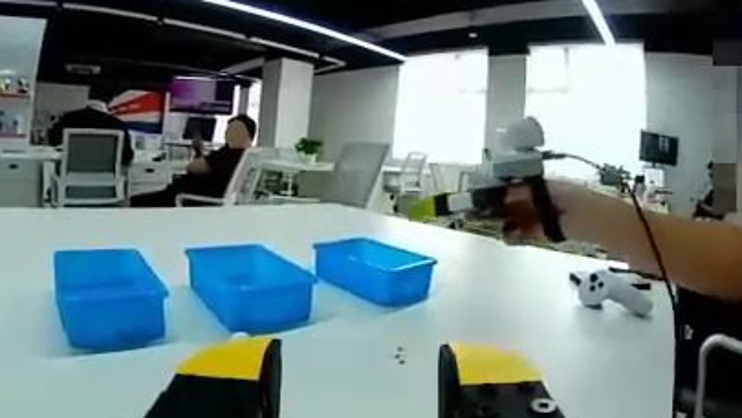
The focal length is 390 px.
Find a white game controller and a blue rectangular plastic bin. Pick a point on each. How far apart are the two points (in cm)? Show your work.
White game controller: pixel (600, 285), depth ≈ 50.0 cm
Blue rectangular plastic bin: pixel (380, 272), depth ≈ 52.0 cm
Difference in the image plane ≈ 35.4 cm
Depth difference = 52.0 − 50.0 = 2.0 cm
Straight-line distance = √(difference in the image plane² + depth difference²) = √(35.4² + 2.0²) = 35.5 cm
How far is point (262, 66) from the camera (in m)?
5.406
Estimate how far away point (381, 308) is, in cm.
50.6
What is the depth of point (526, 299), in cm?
55.4
